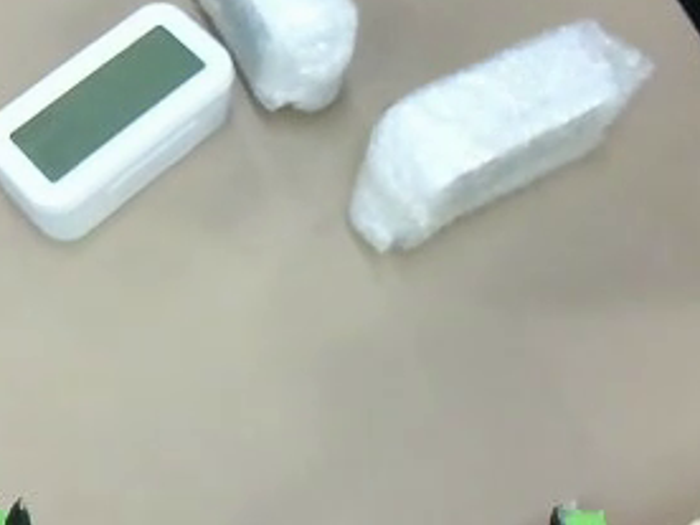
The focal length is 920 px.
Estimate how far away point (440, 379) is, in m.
0.481
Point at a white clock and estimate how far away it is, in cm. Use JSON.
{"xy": [105, 115], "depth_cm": 47.7}
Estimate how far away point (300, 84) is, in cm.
49.2
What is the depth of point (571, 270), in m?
0.507
